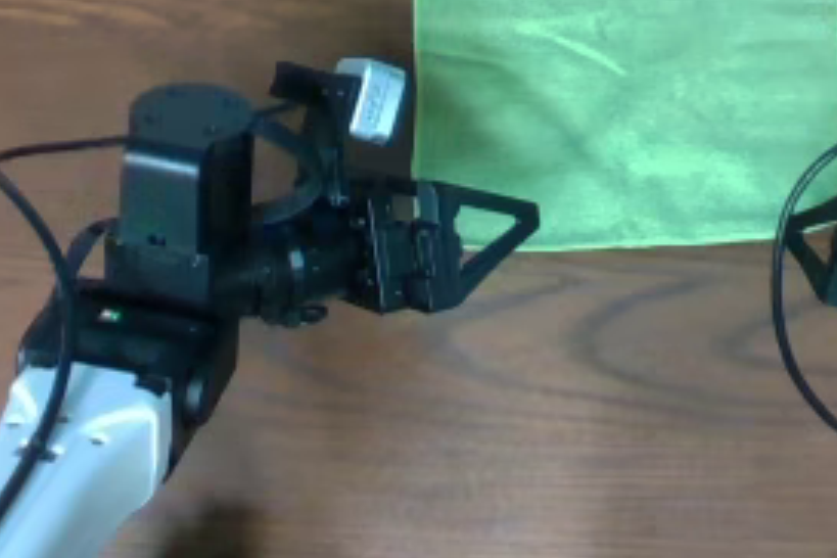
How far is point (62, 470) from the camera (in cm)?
53.9
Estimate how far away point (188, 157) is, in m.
0.623
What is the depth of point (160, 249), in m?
0.645
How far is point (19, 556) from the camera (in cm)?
49.8
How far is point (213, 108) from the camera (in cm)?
66.0
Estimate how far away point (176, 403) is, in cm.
60.7
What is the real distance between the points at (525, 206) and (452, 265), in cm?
5.6
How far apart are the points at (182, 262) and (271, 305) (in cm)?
7.3
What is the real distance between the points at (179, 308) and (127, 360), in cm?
5.9
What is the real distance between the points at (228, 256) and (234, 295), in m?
0.020
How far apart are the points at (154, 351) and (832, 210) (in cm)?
36.8
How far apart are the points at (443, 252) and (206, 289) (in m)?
0.119
